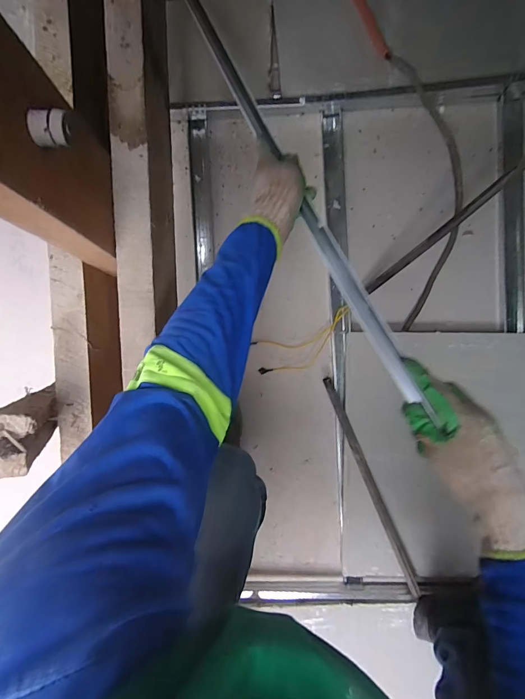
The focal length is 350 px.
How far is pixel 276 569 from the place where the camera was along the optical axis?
911 mm

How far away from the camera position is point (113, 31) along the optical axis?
0.403 m

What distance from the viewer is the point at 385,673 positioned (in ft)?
2.853

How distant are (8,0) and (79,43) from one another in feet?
0.624

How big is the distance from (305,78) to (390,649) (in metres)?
1.414

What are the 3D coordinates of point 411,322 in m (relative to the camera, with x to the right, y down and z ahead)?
(0.370, -0.068, 0.881)

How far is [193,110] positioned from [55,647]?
1.004 m

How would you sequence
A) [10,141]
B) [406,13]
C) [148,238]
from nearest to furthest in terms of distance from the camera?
1. [10,141]
2. [148,238]
3. [406,13]

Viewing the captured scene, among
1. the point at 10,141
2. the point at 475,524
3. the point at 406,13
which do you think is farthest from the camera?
the point at 406,13

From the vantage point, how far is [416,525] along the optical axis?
35.48 inches

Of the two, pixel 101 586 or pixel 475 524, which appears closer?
pixel 101 586

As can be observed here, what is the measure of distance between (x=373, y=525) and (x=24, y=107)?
3.207 feet

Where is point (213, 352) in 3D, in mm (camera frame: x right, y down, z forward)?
(-46, 3, 339)

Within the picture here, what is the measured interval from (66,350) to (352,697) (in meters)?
0.420

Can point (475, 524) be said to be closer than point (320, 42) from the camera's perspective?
Yes

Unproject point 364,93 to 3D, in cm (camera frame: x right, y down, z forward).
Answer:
(24.7, -62.1, 85.9)

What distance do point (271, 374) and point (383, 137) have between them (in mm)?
648

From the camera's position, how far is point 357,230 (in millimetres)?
884

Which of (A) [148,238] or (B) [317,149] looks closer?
(A) [148,238]

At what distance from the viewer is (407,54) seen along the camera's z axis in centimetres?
82.0

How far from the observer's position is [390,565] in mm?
868

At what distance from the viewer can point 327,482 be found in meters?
0.912

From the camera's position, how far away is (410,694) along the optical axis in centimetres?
84.4
